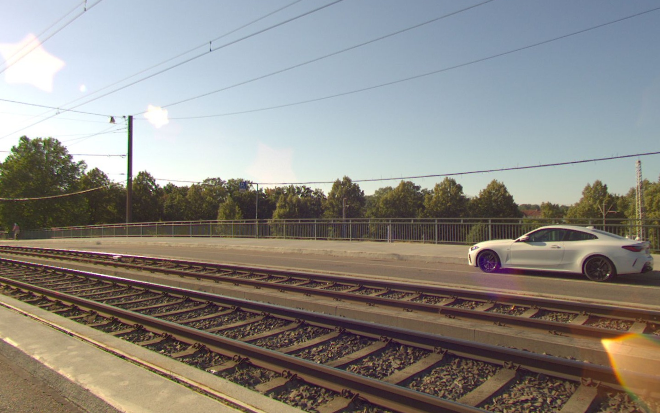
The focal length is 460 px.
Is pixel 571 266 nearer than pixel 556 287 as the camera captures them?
No

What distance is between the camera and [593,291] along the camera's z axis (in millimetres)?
9895

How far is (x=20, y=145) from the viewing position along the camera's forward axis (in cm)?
6473

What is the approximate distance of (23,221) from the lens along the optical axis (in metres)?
59.8

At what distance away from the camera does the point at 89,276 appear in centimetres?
1038

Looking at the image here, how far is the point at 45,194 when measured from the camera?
6114cm

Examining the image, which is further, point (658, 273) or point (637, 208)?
point (637, 208)

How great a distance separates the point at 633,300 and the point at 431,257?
8.45m

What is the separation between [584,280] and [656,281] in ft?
6.12

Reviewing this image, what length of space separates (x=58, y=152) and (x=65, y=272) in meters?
65.9

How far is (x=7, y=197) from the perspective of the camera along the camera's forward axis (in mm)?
62823

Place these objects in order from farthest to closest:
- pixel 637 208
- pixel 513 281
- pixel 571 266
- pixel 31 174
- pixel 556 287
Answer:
1. pixel 637 208
2. pixel 31 174
3. pixel 571 266
4. pixel 513 281
5. pixel 556 287

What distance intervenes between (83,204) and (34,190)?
644cm

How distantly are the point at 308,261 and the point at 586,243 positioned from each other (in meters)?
8.92

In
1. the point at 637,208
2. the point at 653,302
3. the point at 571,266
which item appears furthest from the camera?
the point at 637,208

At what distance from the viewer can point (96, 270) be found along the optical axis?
11356 millimetres

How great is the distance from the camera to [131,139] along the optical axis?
43.5 m

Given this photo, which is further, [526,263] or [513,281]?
[526,263]

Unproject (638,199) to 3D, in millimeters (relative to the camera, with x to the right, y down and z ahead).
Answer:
(48463, -998, 72910)

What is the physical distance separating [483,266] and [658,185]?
71578mm

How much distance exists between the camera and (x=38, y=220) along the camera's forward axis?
2445 inches

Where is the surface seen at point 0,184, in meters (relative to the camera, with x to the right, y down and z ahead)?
(-45.94, -3.02, 63.34)

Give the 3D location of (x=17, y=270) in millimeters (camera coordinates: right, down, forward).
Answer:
(-8588, 1705, 12529)
